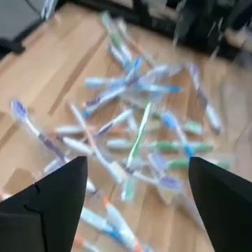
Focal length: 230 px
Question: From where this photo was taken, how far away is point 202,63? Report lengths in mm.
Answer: 578 mm

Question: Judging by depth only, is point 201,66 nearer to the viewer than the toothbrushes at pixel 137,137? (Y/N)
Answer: N

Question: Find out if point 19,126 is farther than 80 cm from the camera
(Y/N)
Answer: N

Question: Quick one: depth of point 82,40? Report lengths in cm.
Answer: 51.6 cm

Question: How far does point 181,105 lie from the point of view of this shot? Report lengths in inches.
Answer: 18.0 in

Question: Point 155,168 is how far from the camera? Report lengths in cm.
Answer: 34.9 cm

